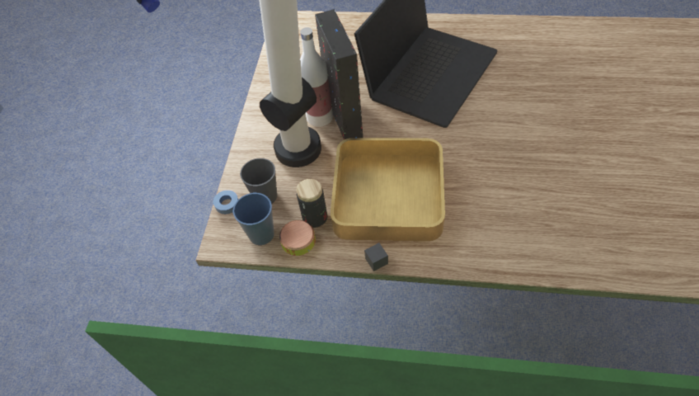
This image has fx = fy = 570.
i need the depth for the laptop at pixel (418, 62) ~1.73 m
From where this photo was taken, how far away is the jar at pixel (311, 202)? ~1.34 m
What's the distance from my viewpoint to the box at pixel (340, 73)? ~1.38 m
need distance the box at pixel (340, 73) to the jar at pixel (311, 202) ~0.32 m
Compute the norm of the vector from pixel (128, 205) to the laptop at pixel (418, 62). ~1.59 m
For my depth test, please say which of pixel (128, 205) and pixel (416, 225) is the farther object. pixel (128, 205)
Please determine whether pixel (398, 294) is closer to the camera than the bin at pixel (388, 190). no
